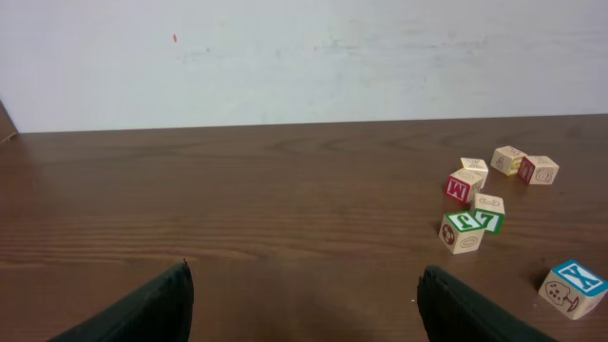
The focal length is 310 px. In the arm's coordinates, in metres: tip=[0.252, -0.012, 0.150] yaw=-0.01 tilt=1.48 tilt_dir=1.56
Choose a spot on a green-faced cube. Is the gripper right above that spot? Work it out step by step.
Green-faced cube: pixel (466, 231)
Going straight down, the gripper lands: below the picture
Error right in the picture: about 0.158 m
Error up in the picture: about 0.164 m
Picture right, in the arm's axes = (cos(yaw), sin(yaw)) = (cos(-0.01), sin(-0.01)) = (1.000, -0.010)
Picture up, in the arm's axes = (-sin(yaw), cos(yaw)) = (0.010, 1.000)
Move = error right * picture right + error up * picture up = 0.158 * (1.000, -0.010) + 0.164 * (0.010, 1.000) = (0.160, 0.162) m
Goal = tip + move = (0.252, -0.012) + (0.160, 0.162) = (0.412, 0.150) m
Length of the move = sqrt(0.160^2 + 0.162^2) = 0.228 m
Lined up (within 0.02 m)? 0.228 >= 0.02, so no
